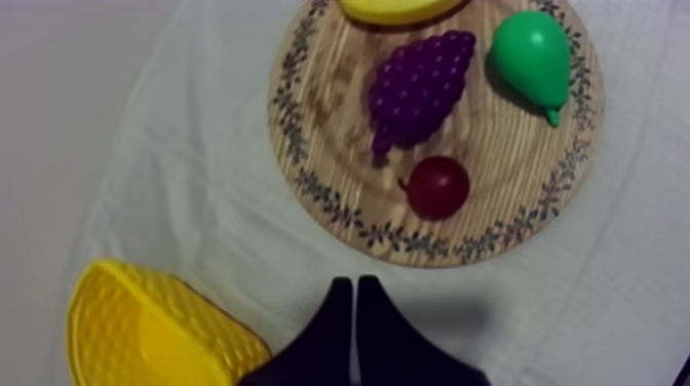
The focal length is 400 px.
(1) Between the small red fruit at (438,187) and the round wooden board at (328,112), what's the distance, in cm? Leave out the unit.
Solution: 14.4
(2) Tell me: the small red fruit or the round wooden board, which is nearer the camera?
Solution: small red fruit
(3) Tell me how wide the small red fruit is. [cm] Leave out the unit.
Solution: 5.6
